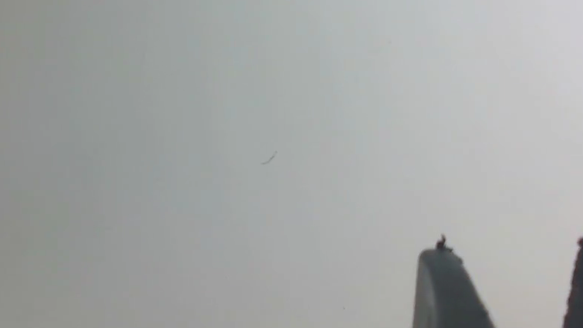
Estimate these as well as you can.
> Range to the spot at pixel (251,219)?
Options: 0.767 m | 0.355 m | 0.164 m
0.767 m
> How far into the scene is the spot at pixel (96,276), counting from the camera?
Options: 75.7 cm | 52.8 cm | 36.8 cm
75.7 cm
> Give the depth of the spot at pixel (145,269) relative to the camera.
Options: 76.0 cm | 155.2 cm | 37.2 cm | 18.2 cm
76.0 cm
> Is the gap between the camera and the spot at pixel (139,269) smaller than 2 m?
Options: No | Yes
Yes
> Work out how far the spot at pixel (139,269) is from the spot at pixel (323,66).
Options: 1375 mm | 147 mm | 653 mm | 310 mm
310 mm
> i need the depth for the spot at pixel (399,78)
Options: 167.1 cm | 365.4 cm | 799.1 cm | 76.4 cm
76.4 cm
